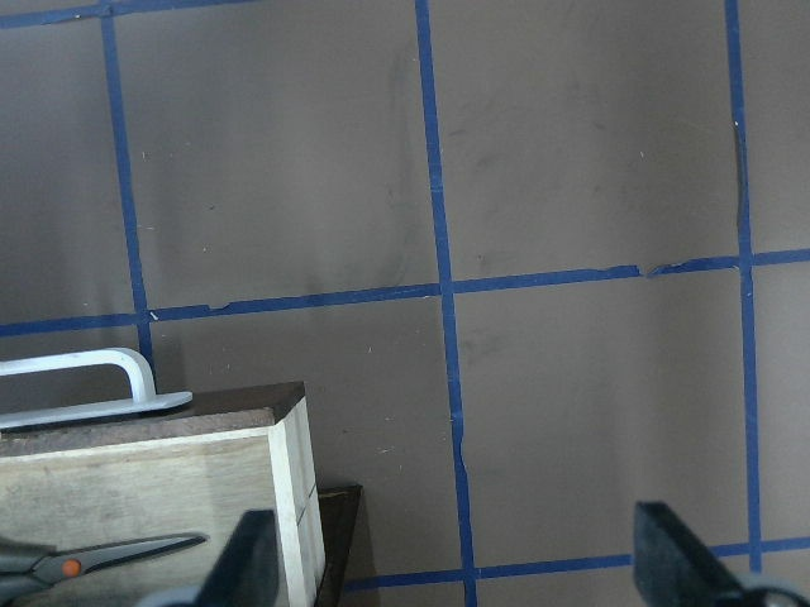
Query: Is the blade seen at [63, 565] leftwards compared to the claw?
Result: Yes.
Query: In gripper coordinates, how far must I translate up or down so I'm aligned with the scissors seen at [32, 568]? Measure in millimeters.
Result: Down 121mm.
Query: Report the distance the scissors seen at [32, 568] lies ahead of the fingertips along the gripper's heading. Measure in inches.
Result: 7.1in.
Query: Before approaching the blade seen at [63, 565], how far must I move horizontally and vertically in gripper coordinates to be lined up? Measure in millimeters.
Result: Left 222mm; down 120mm.
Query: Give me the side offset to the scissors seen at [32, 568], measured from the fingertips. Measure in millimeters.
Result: Left 241mm.
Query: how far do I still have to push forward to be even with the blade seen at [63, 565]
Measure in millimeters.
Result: 180mm.
